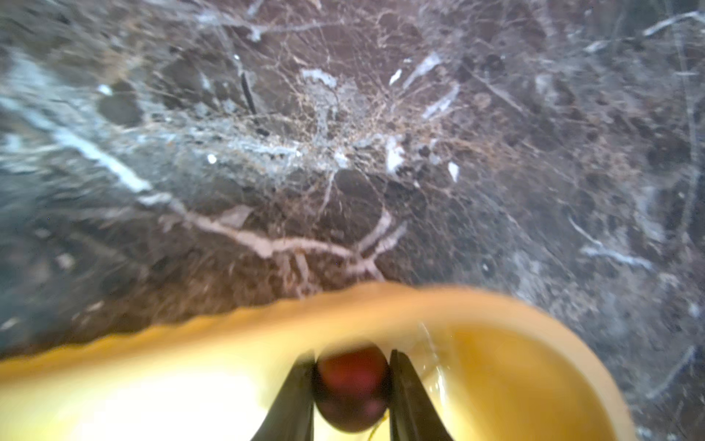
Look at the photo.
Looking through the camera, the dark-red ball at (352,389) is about 0.077 m away.
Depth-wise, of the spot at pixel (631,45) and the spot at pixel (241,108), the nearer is the spot at pixel (241,108).
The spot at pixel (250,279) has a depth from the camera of 0.106 m.
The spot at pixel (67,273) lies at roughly 0.095 m from the camera.
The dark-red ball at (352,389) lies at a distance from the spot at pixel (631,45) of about 0.218 m.
